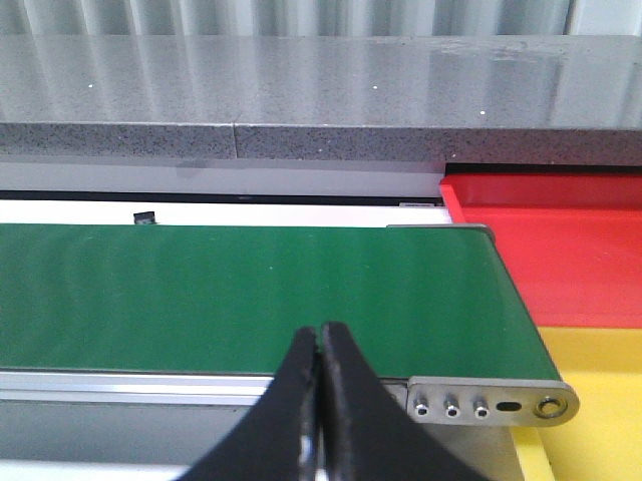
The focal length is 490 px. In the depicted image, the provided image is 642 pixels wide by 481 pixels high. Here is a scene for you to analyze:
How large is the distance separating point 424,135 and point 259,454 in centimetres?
46.5

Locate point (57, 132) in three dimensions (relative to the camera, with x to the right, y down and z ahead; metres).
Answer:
(-0.277, -0.103, 0.531)

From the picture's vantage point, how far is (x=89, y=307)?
29.4 centimetres

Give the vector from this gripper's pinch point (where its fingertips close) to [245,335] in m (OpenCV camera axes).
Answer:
(-0.043, 0.026, 0.153)

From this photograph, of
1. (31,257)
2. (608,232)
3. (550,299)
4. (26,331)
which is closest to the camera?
(26,331)

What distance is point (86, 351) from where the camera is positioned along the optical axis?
26.2cm

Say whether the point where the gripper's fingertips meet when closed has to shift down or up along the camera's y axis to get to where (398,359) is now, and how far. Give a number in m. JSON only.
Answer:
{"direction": "down", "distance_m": 0.034}

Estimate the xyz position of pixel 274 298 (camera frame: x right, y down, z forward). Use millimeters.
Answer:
(-26, 42, 297)

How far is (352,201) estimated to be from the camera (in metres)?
0.567

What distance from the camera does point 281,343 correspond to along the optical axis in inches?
10.38

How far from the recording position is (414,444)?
0.068m

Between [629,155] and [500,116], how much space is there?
12.8 centimetres

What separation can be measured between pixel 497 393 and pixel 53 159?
52.1 cm

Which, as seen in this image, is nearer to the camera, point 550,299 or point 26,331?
point 26,331

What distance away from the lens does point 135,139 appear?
0.528 metres

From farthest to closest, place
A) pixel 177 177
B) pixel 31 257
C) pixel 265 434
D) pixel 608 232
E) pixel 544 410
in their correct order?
1. pixel 177 177
2. pixel 608 232
3. pixel 31 257
4. pixel 544 410
5. pixel 265 434

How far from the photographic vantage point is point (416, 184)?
552 mm

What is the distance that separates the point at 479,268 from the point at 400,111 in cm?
27.1

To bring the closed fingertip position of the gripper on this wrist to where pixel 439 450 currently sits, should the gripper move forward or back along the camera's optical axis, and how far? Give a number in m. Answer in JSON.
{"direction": "back", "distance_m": 0.049}

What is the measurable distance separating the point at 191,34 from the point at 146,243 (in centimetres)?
85.5

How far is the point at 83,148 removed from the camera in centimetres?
53.9

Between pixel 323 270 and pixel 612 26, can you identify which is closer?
pixel 323 270

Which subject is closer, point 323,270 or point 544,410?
point 544,410

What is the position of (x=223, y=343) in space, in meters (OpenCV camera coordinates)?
(-0.051, 0.061, 0.265)

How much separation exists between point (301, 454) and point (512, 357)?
21.3 centimetres

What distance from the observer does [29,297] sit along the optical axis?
303 millimetres

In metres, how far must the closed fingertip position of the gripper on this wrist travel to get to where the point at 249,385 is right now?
0.142
